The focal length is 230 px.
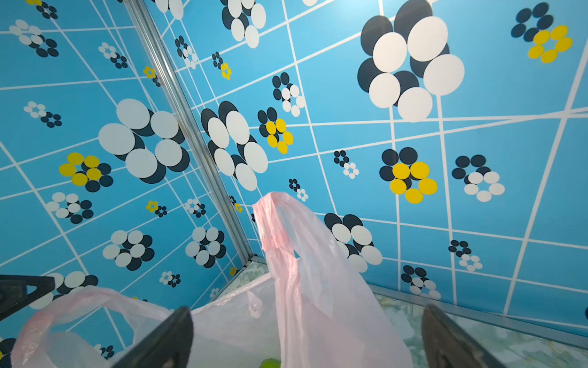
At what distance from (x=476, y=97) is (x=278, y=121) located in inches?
15.64

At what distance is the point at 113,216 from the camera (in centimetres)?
64.1

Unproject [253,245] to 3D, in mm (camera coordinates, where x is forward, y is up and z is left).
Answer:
(905, -221, 152)

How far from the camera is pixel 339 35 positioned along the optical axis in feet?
1.381

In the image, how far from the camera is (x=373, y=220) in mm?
539

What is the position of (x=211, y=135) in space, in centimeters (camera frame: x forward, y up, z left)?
(76.4, 14.6, 25.9)

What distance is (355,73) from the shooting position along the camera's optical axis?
0.431 metres

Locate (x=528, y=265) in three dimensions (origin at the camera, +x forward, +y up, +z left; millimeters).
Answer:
(385, -134, -409)

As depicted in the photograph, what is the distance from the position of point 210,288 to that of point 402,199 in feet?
2.322

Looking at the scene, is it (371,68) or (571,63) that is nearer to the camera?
(571,63)

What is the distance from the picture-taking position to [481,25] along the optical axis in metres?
0.304

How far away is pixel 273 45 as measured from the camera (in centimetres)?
50.7

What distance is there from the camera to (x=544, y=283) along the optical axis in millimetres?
381

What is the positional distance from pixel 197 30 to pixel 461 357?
75.2 cm

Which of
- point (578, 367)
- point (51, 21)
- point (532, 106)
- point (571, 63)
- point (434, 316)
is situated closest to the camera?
point (434, 316)

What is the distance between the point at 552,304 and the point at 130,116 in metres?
1.023

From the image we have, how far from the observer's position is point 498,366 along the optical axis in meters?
0.060

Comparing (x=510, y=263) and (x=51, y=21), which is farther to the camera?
(x=51, y=21)

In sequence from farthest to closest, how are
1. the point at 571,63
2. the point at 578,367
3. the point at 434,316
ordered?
1. the point at 578,367
2. the point at 571,63
3. the point at 434,316

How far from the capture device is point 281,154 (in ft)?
2.049

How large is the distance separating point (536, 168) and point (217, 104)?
2.326 ft

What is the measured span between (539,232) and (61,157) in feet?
3.184

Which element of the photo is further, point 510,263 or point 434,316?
point 510,263
